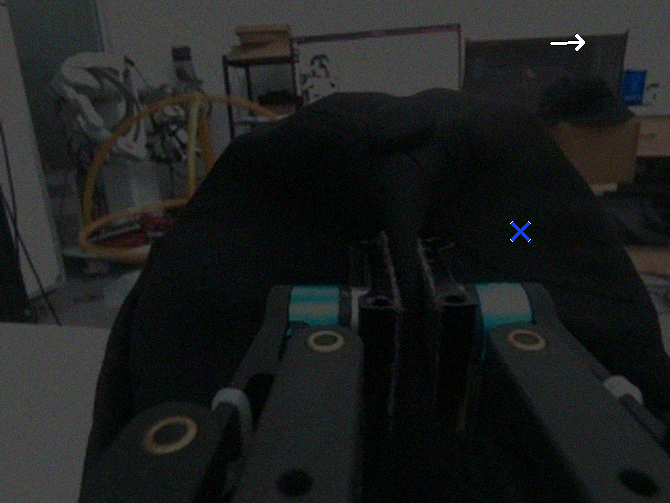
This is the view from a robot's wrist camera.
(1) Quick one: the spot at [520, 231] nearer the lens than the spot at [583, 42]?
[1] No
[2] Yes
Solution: 2
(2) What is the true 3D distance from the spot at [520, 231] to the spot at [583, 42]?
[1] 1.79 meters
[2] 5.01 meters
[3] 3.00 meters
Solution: 1
